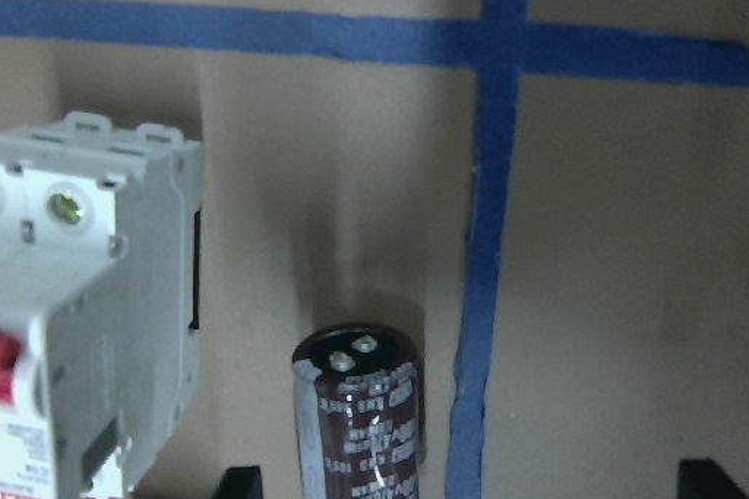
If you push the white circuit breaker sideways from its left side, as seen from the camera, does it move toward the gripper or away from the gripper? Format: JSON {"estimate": "toward the gripper"}
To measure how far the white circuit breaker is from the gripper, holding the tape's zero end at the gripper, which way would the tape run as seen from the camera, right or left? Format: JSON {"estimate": "left"}
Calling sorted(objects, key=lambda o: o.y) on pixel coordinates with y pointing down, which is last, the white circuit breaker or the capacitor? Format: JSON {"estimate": "the capacitor"}
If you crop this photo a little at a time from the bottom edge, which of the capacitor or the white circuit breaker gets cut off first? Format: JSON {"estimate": "the capacitor"}
